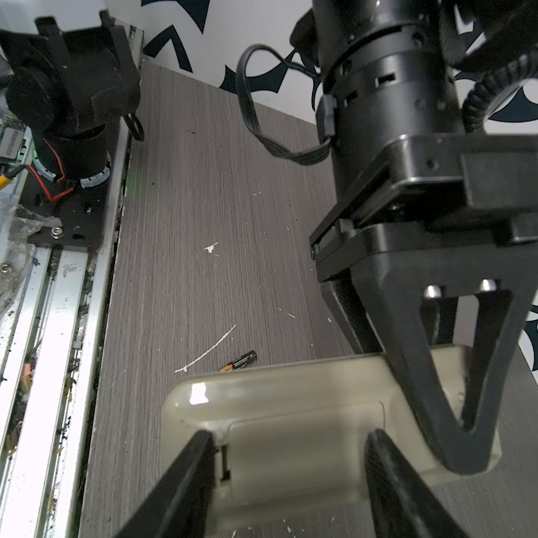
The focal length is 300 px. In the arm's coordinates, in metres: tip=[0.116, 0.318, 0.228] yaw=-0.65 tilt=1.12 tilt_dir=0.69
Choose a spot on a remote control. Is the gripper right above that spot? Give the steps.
Remote control: at (300, 396)
Where the gripper would land: (283, 446)
Error right in the picture ≈ 0.005 m
Error up in the picture ≈ 0.014 m
Picture right, in the arm's axes = (cos(yaw), sin(yaw)) = (cos(-0.65), sin(-0.65)) = (0.796, -0.605)
Picture up, in the arm's axes = (-sin(yaw), cos(yaw)) = (0.605, 0.796)
Move = error right · picture right + error up · picture up = 0.005 · (0.796, -0.605) + 0.014 · (0.605, 0.796) = (0.012, 0.008) m
Target = tip + move = (0.116, 0.318) + (0.012, 0.008) = (0.128, 0.326) m
Length of the move = √(0.012² + 0.008²) = 0.014 m
Lined up (within 0.02 m)? 0.014 < 0.02, so yes
